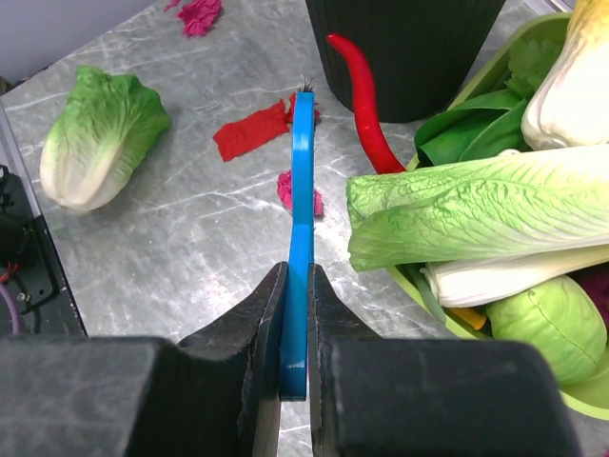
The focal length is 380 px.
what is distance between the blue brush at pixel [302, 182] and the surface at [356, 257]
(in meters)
0.163 m

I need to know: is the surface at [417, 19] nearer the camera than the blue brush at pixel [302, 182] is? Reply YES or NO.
NO

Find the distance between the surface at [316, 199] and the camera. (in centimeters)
44.4 cm

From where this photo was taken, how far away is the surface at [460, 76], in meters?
0.414 m

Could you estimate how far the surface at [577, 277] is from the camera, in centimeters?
35.5 cm

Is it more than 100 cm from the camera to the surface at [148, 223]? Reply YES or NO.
NO

